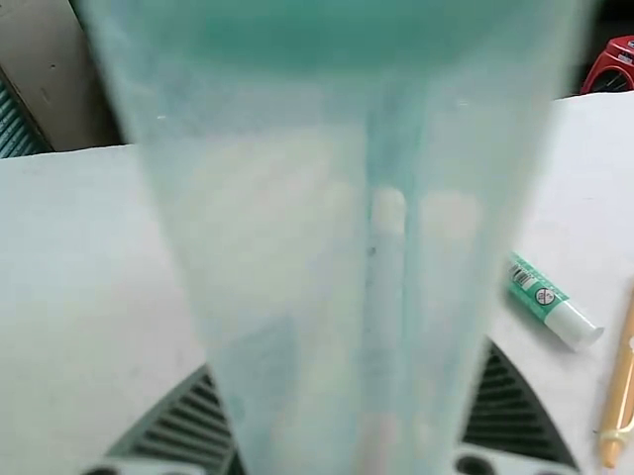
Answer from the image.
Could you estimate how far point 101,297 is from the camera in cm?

Roughly 25.0 centimetres from the viewpoint.

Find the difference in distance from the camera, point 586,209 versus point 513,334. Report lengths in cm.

Estimated 6.7 centimetres.

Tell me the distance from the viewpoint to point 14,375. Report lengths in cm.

Estimated at 21.8 centimetres.

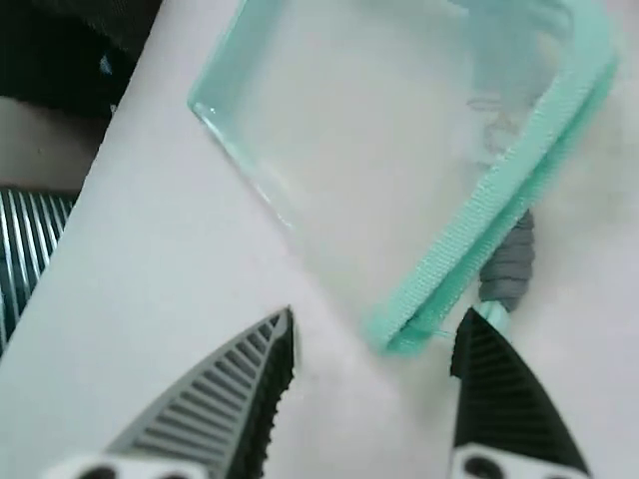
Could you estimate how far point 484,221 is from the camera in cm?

Roughly 12.6 centimetres from the viewpoint.

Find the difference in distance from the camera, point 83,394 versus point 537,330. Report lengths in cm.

Estimated 16.8 centimetres.

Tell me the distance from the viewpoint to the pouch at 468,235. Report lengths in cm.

Estimated at 12.8 centimetres.

